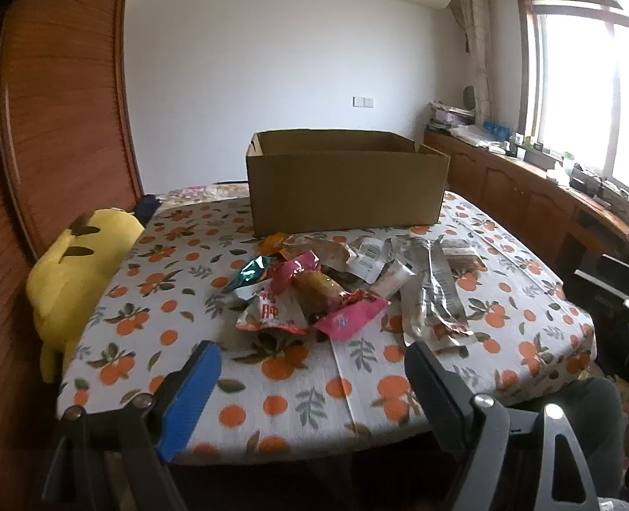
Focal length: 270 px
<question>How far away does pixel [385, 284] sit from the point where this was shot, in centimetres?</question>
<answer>28.0 centimetres</answer>
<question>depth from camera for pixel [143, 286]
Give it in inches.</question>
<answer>11.8 inches</answer>
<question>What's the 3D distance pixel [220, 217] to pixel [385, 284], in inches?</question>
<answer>12.4 inches</answer>
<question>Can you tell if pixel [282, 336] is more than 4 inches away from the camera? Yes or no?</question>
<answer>yes</answer>
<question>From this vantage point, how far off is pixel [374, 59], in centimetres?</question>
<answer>172.1 centimetres</answer>
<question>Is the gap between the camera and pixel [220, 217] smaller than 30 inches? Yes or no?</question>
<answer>yes</answer>
